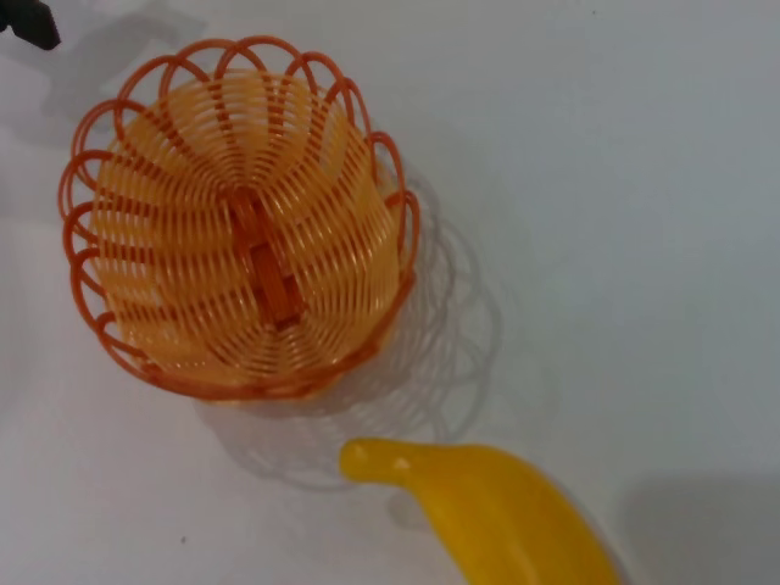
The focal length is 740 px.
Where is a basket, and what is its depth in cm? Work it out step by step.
Location: (241, 238)
Opposite edges: (63, 228), (418, 210)
Apparent span = √((418 − 63)² + (228 − 210)²) = 355 px
Actual span ≈ 13.6 cm
Distance from the camera = focal length × actual span / apparent span = 740 × 13.6 / 355 = 28.3 cm
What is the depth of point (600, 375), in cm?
25.2
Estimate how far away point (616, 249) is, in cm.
28.0
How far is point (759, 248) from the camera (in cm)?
26.8
